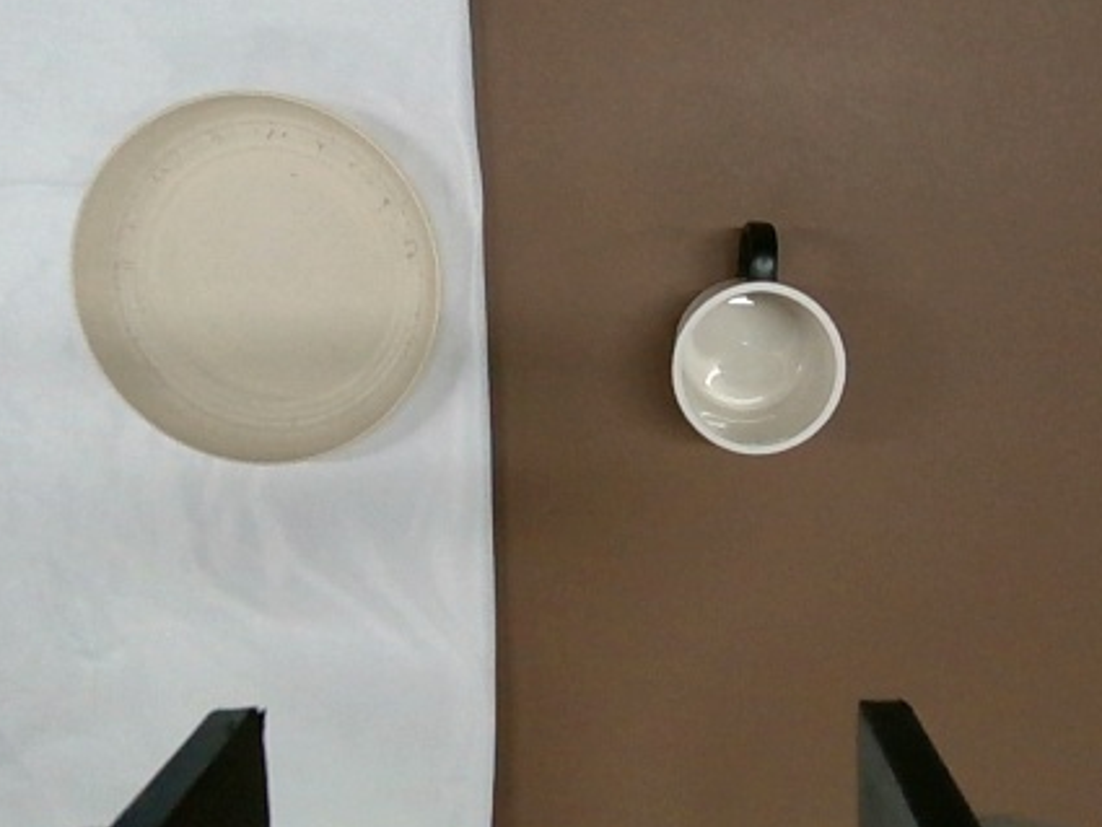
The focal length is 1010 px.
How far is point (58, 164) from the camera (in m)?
0.616
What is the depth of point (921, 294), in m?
0.627
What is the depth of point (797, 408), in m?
0.604
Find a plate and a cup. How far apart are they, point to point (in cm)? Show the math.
Plate: pixel (255, 255), depth: about 61.9 cm
Cup: pixel (758, 346), depth: about 62.8 cm
Gap in the image plane: about 31.7 cm
Depth gap = 62.8 - 61.9 = 0.9 cm
Total distance = sqrt(gap in the image plane^2 + depth gap^2) = sqrt(31.7^2 + 0.9^2) = 31.7 cm
